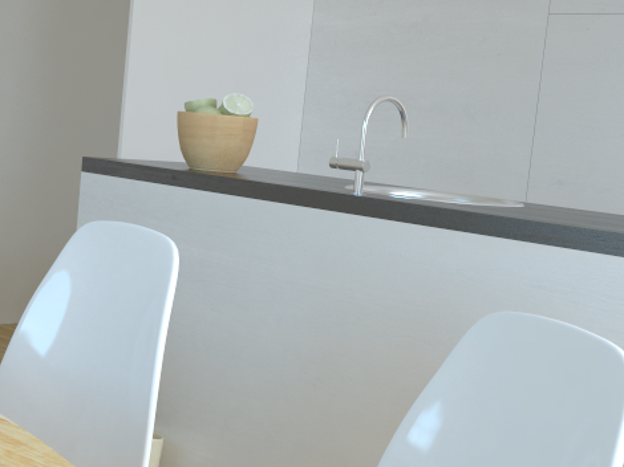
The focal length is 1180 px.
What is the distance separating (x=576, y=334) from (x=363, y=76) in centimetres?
359

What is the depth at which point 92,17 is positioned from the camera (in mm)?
5736

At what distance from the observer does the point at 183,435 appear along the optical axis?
2.79 meters

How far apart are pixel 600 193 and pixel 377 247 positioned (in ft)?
6.14

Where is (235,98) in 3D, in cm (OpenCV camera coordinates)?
(-19, -33, 291)

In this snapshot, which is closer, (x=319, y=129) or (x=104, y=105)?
(x=319, y=129)

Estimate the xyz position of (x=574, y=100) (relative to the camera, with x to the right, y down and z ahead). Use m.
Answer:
(0.89, -0.46, 4.14)

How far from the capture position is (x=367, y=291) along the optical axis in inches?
95.5

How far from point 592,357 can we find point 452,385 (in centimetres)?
21

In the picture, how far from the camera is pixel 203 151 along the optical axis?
9.45ft

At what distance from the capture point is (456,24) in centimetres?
446

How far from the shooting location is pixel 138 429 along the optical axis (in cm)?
171

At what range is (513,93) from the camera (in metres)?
4.30

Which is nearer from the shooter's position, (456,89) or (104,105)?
(456,89)

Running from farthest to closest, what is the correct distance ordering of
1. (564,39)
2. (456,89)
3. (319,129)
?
(319,129), (456,89), (564,39)

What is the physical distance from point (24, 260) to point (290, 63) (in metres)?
1.73

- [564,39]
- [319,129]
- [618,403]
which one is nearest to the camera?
[618,403]

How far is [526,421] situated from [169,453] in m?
1.68

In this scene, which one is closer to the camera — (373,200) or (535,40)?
(373,200)

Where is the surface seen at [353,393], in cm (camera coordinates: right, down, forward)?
(8, 33, 245)

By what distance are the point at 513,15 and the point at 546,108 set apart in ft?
1.20

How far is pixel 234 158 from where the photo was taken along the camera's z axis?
2906 millimetres

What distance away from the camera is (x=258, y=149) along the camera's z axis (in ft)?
15.7
